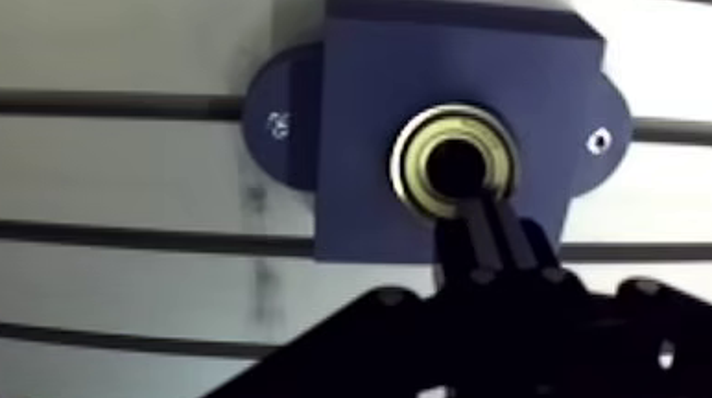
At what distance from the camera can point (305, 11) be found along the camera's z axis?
0.642ft

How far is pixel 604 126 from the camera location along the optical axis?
207 millimetres

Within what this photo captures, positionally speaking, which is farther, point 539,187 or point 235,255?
point 235,255

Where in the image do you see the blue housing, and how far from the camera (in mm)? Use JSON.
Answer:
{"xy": [375, 100], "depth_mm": 183}

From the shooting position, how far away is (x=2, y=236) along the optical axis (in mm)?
234

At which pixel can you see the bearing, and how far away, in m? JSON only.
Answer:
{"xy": [404, 159], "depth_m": 0.188}

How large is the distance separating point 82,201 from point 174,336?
0.211ft

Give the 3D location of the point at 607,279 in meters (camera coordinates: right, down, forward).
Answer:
(0.094, 0.031, 0.252)

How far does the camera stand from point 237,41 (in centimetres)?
19.9

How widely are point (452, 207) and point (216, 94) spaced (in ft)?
0.254

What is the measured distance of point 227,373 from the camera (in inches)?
10.61

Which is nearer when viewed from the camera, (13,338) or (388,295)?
(388,295)

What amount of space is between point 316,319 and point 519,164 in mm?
101

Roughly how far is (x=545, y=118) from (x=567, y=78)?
0.013 meters

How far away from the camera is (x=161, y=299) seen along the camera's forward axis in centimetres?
24.8

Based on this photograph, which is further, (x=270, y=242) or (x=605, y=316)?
(x=270, y=242)

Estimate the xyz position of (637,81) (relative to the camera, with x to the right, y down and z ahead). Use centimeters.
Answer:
(8.9, -3.6, 21.1)

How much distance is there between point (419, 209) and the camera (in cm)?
19.2

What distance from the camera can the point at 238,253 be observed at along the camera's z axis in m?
0.240
